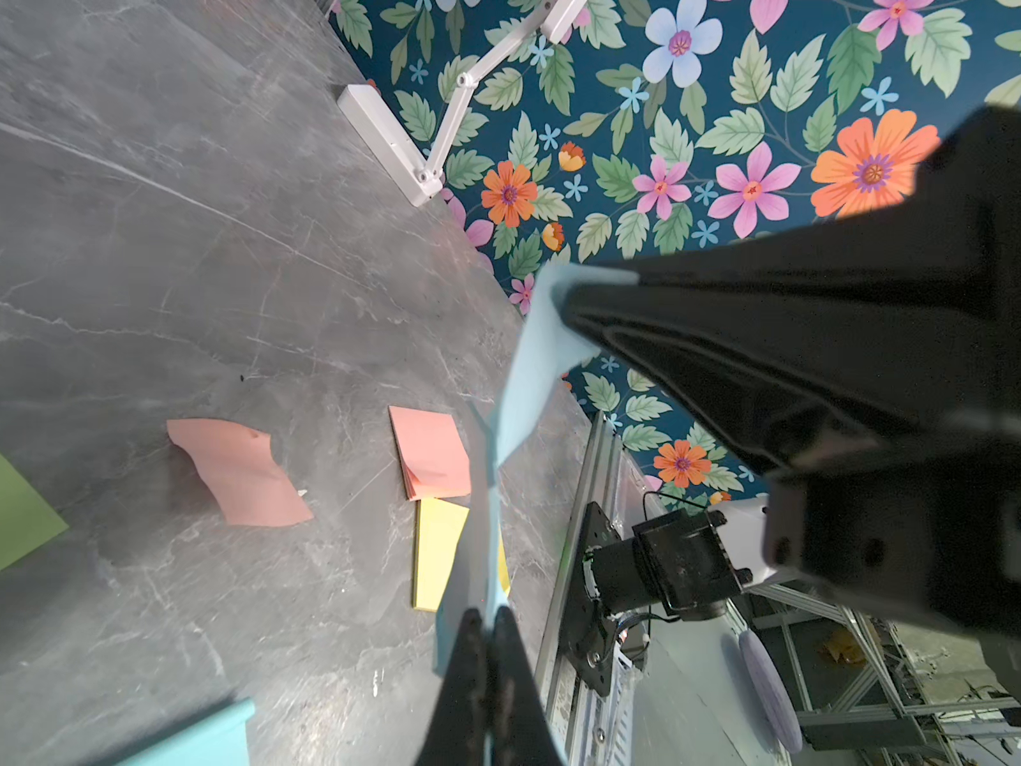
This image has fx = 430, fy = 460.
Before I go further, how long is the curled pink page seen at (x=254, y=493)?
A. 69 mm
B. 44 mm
A
